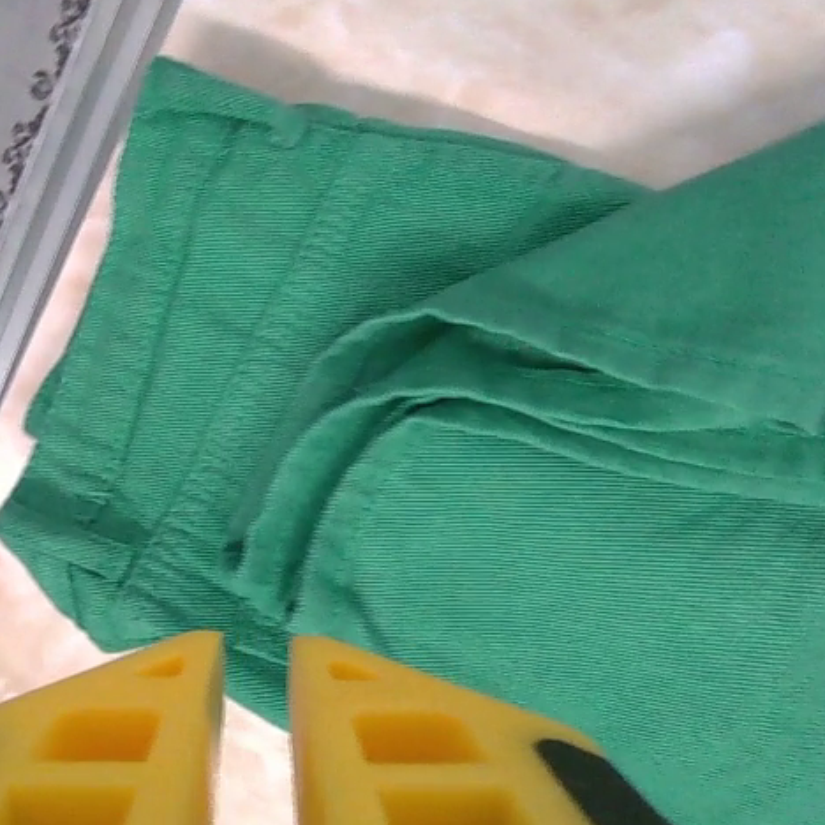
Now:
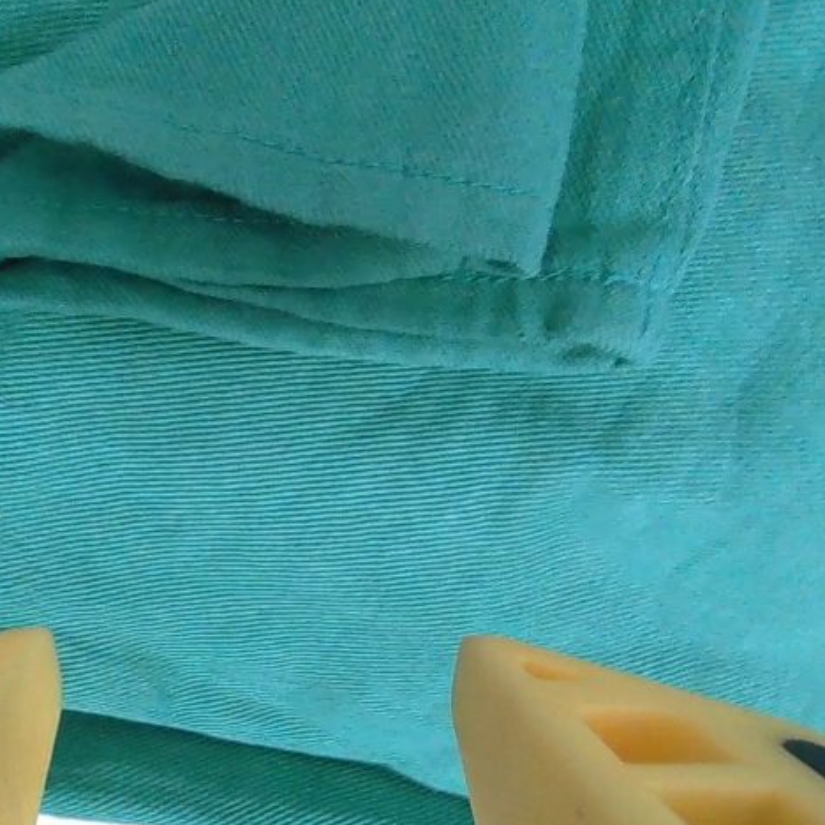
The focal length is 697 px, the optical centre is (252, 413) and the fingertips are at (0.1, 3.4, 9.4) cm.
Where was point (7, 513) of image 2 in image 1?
[407, 558]
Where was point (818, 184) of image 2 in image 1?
out of view
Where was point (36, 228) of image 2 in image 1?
[467, 381]
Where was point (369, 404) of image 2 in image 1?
[674, 515]
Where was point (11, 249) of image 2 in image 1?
[451, 392]
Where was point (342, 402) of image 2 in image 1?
[653, 511]
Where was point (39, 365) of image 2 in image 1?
[444, 464]
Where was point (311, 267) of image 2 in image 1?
[642, 416]
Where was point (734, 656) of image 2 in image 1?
out of view
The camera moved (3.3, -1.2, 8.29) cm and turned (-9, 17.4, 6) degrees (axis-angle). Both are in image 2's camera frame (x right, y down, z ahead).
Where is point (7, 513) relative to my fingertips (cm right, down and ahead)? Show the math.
In image 1: (407, 558)
Lens distortion: small
Without the rotation = (407, 558) rotated by (9, -17.4, -6) degrees = (200, 439)
Parallax in x = 200 - 7 = 193 px
Pixels from centre = 200 - 252 = -52 px
Depth = (focal length × move right - pixels from centre × move ahead) / parallax = (697 × 3.3 - (-52) × 8.29) / 193 = (2300.1 - (-431.08)) / 193 = 2731.18 / 193 = 14.2 cm
Right of the camera = (x - centre x) × depth / focal length = (7 - 252) × 14.2 / 697 = -5.0 cm
Down from the camera = (y - centre y) × depth / focal length = (513 - 413) × 14.2 / 697 = 2.0 cm
From the fingertips = (right, down, depth) - fingertips = (-5.0, 2.0, 14.2) - (0.1, 3.4, 9.4) = (-5.1, -1.4, 4.8) cm
Is that point where the fingertips would close? no
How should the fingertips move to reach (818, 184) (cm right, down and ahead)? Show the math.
In image 1: out of view, so can't triangulate
Depth by eye ≈ 13.4 cm
Right of the camera ≈ 11.1 cm
Down from the camera ≈ -4.5 cm
From the fingertips = (right, down, depth) - fingertips = (11.1, -4.5, 13.4) - (0.1, 3.4, 9.4) = (11.0, -7.9, 4.0) cm
Is that point where the fingertips would close? no
